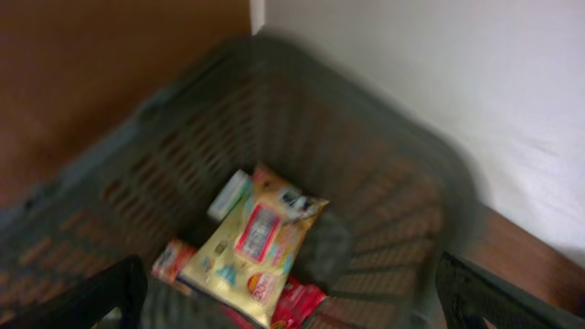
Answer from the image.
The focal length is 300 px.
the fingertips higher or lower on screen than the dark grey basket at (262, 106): Lower.
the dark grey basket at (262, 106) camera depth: 38.8 cm.
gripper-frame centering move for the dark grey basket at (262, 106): 4.1 cm left / 2.9 cm down.
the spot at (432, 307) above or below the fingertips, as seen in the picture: Below.
